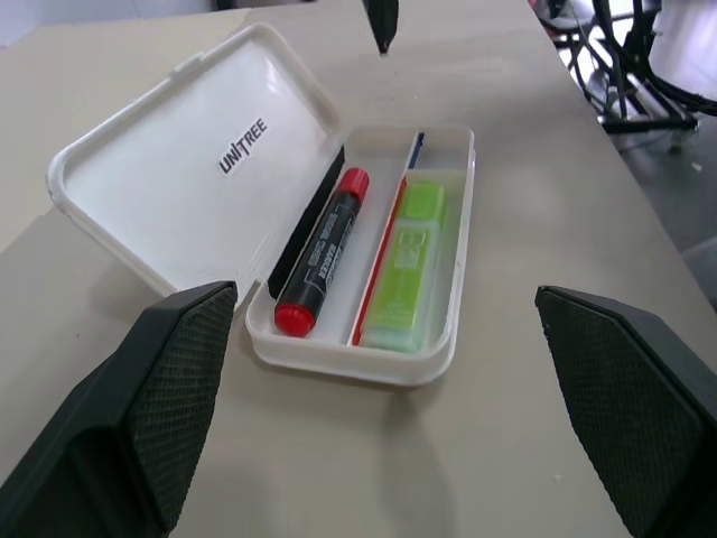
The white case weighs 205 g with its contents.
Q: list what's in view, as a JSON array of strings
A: ["open white pencil case", "black and red marker", "green item with a clear cover", "thin red and blue stick", "table", "black gripper fingers", "cables"]
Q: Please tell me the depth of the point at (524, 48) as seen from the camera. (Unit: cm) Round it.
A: 43
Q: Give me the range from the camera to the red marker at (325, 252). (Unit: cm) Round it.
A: 22
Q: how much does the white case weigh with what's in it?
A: The white case weighs 205 g with its contents.
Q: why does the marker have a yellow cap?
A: It doesn't, the cap is red.
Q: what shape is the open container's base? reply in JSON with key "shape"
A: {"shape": "rounded rectangle"}
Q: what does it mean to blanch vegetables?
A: Boil briefly, then chill in ice water.
